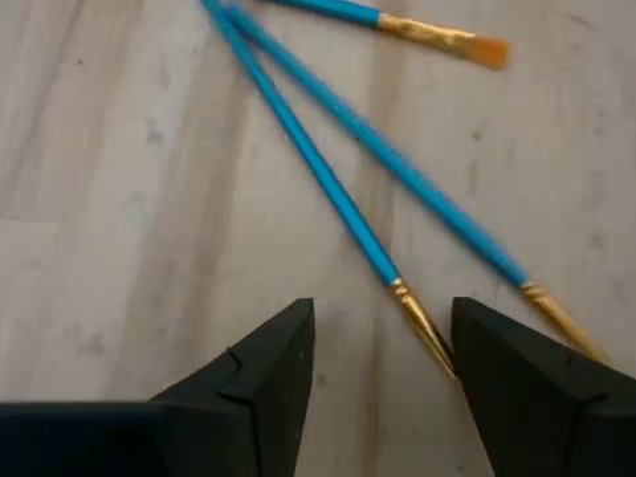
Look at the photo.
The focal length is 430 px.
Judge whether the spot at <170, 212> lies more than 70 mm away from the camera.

yes

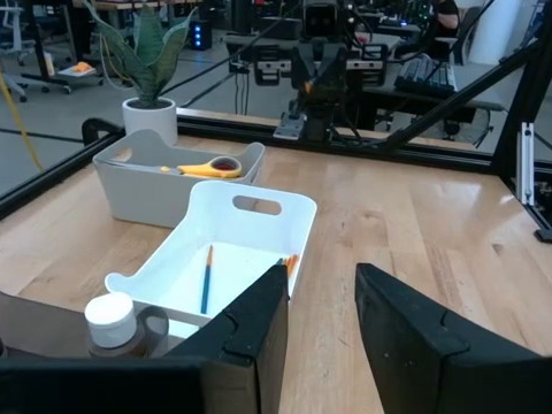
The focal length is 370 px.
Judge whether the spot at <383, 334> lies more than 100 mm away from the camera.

no

